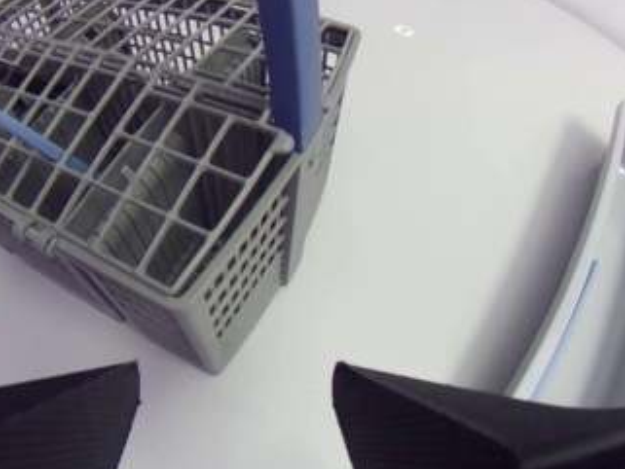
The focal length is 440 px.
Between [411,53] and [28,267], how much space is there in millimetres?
355

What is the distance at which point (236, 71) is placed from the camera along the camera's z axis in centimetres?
16.4

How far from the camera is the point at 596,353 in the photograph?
9.61 inches

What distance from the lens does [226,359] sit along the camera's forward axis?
0.21 metres

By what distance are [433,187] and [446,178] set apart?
15 mm

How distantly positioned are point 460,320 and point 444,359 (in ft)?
0.09

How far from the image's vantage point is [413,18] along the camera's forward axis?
15.94 inches

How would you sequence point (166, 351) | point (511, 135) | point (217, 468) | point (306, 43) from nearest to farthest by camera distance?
point (306, 43), point (217, 468), point (166, 351), point (511, 135)

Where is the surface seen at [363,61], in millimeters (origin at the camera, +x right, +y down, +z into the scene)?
(47, -148, 359)

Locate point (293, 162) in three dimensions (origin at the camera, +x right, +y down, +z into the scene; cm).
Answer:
(-0.6, -2.5, 15.1)

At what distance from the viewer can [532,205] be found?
0.30 metres

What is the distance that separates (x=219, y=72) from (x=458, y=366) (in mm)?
197

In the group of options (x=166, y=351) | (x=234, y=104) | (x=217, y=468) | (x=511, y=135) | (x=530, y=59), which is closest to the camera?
(x=234, y=104)

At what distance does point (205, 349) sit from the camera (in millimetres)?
168

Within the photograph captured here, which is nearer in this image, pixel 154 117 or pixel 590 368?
pixel 154 117

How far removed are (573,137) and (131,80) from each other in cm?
36.0

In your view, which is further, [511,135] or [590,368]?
[511,135]

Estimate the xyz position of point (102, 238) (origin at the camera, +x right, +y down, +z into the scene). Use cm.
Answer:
(-6.6, 0.1, 12.8)

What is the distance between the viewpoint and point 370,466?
0.09 metres

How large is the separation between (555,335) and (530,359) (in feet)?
0.06

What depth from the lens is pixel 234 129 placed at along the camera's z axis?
5.91 inches

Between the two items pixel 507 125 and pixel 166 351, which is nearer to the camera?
pixel 166 351

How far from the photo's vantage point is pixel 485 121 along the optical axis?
337mm
